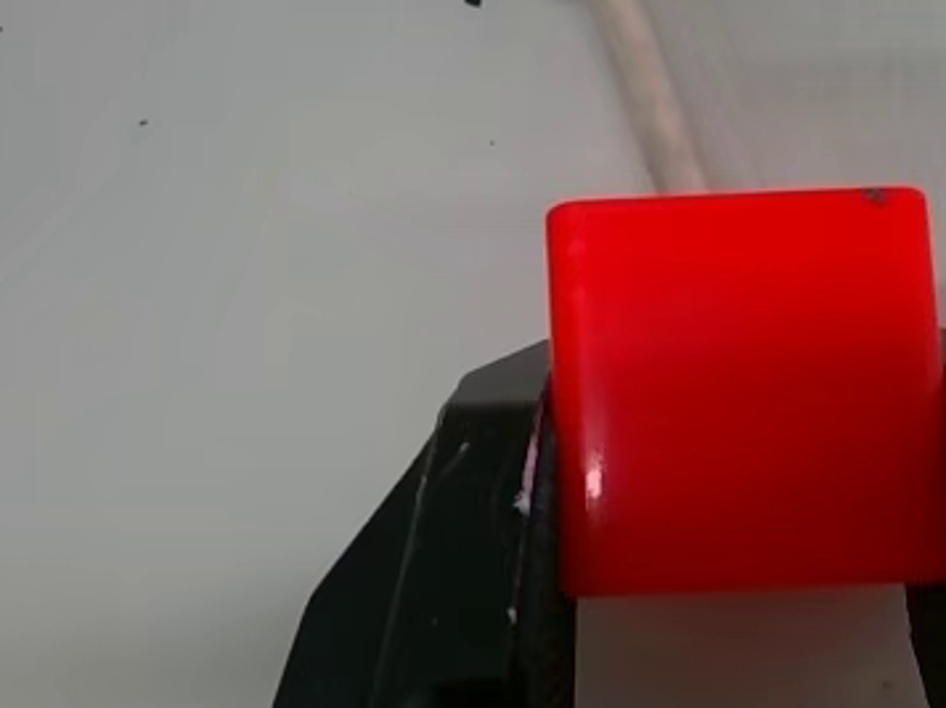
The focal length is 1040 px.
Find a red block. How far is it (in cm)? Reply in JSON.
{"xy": [751, 393], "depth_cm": 7.5}
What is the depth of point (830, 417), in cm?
7.5
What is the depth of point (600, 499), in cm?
7.5
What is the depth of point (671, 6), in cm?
11.4
